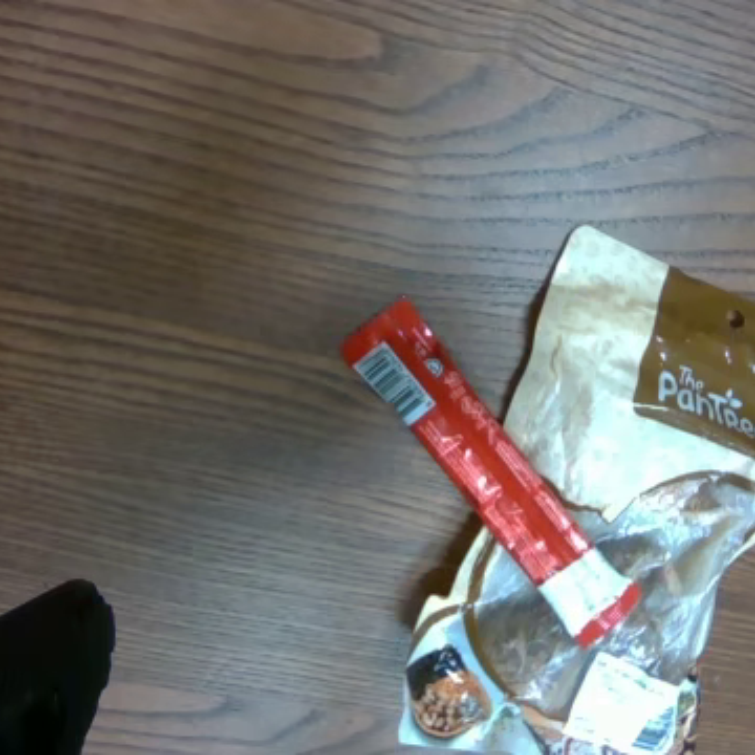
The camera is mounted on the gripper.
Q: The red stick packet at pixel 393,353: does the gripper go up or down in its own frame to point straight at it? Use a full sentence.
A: For pointing at the red stick packet at pixel 393,353, the required vertical shift in the gripper's own frame is down.
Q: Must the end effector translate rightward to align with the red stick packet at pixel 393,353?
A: no
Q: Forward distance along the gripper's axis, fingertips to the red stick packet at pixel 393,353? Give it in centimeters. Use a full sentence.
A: Along the tool axis, the red stick packet at pixel 393,353 sits beyond the tool tip by 17.7 centimeters.
